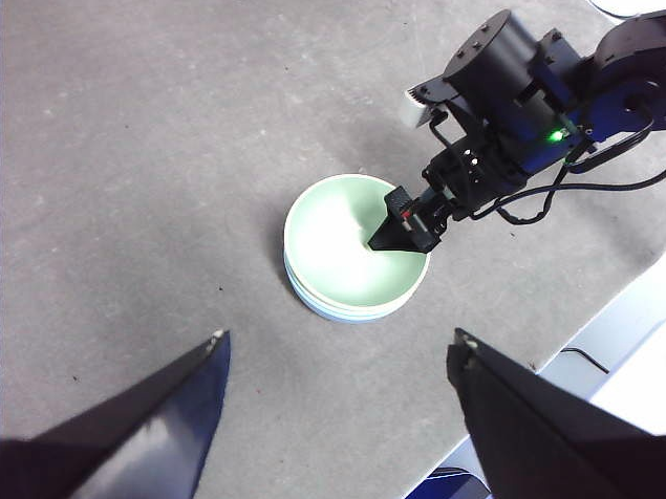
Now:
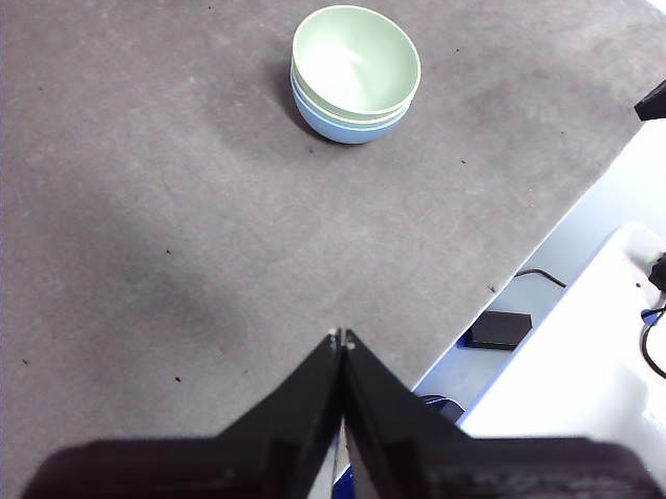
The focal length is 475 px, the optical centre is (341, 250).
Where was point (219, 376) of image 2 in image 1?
[253, 418]
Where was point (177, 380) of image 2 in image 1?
hidden
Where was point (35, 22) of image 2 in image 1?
[129, 67]
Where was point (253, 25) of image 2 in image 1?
[324, 88]
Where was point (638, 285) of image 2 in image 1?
out of view
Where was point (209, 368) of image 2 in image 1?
[244, 408]
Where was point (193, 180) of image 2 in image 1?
[252, 224]
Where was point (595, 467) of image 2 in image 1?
on the gripper
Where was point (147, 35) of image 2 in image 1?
[227, 88]
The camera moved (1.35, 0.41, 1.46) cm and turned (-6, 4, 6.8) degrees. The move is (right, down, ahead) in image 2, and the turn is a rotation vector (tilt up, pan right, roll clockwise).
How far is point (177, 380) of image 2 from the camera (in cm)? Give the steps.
Same point in image 1: hidden, so can't triangulate
Depth by eye ≈ 41.3 cm
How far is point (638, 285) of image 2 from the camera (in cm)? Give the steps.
Same point in image 1: out of view, so can't triangulate
Depth by eye ≈ 52.6 cm
